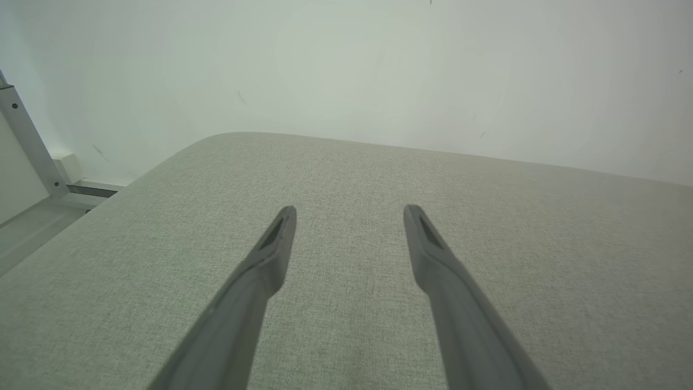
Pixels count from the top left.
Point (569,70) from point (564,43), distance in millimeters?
58 mm
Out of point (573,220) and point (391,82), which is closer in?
Point (573,220)
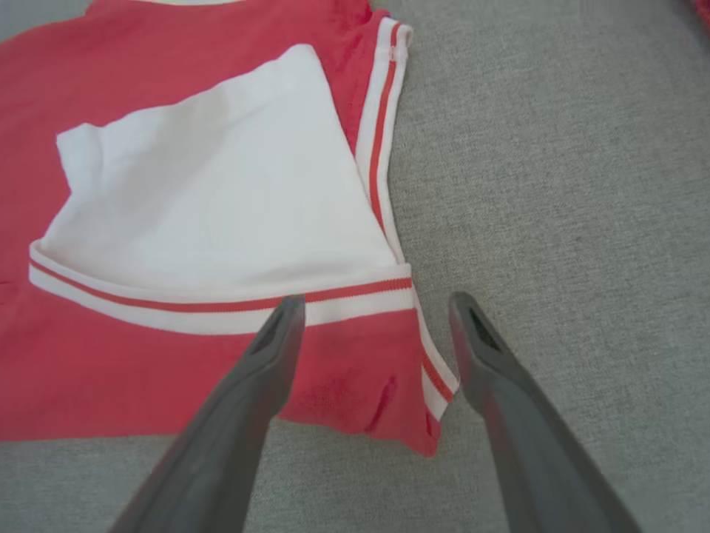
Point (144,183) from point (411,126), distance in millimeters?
117 mm
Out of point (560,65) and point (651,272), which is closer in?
Point (651,272)
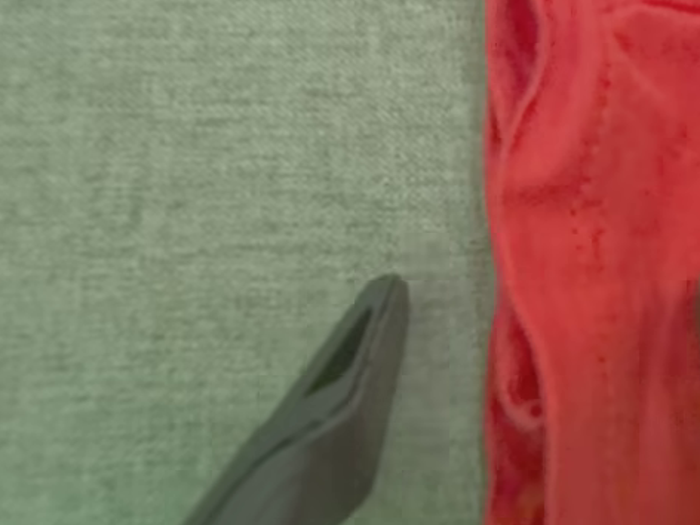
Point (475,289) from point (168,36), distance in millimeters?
64 mm
